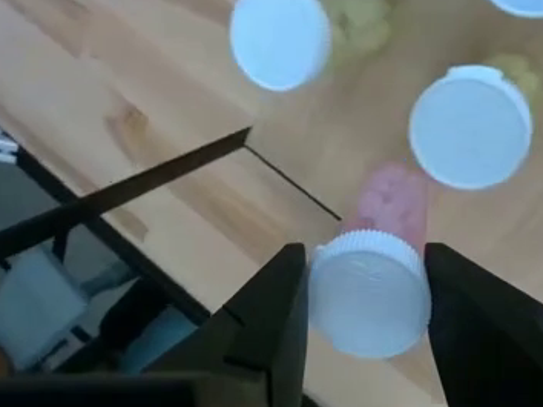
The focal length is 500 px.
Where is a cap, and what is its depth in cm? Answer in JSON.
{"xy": [368, 280], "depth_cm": 9.7}
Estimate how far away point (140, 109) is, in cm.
30.2
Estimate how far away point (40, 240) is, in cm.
13.6
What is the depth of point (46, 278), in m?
0.55
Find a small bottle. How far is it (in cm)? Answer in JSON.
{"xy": [299, 34], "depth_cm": 12.1}
